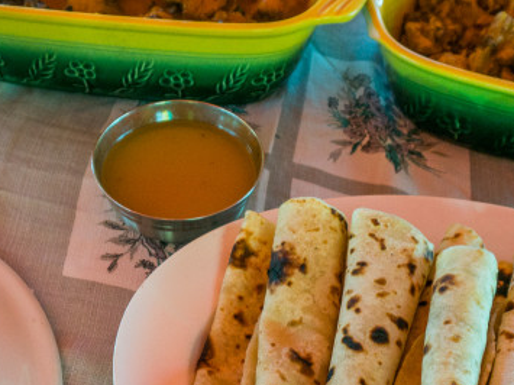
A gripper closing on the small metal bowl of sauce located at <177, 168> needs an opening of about 3.9 inches.
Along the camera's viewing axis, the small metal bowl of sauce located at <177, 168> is 21.7 inches out.
